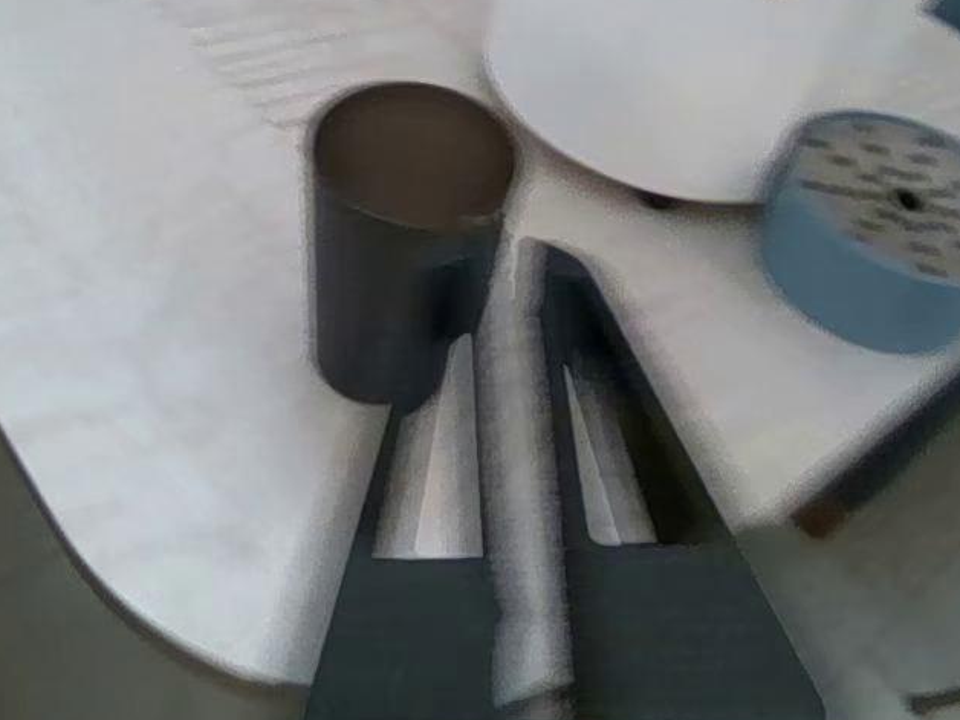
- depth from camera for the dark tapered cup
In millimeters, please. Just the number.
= 337
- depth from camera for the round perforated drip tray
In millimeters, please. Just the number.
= 460
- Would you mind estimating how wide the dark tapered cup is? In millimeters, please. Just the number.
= 68
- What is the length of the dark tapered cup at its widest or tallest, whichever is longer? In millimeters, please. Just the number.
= 128
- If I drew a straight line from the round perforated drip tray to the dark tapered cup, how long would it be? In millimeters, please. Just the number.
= 256
